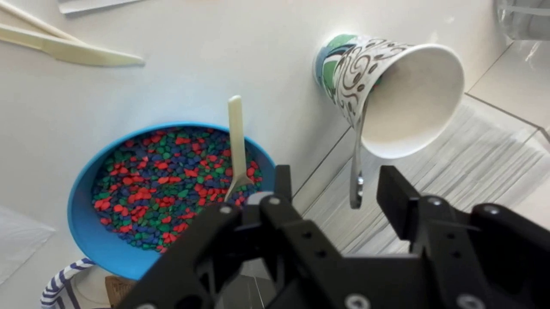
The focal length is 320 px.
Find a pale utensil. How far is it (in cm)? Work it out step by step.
Pixel: (67, 50)
Edges: (67, 62), (72, 41)
Apparent span = √((72 - 67)² + (62 - 41)²) = 22 px
Physical span ≈ 1.7 cm
Depth = focal length × physical span / apparent span = 320 × 1.7 / 22 = 24.7 cm
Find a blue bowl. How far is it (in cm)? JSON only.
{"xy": [119, 258], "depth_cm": 28.8}
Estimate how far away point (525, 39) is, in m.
0.343
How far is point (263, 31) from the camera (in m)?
0.275
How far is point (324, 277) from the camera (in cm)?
7.6
